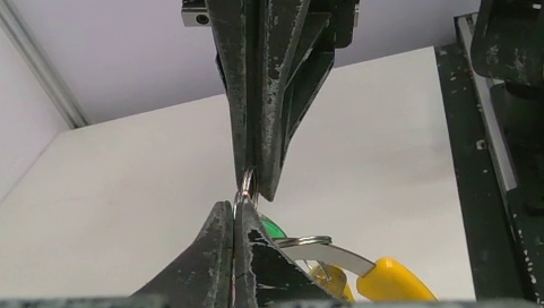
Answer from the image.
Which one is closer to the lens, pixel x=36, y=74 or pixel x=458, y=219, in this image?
pixel x=458, y=219
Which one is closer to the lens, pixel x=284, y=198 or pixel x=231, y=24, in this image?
pixel x=231, y=24
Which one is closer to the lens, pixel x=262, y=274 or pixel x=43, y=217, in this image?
pixel x=262, y=274
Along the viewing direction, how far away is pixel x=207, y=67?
approximately 86.0 cm
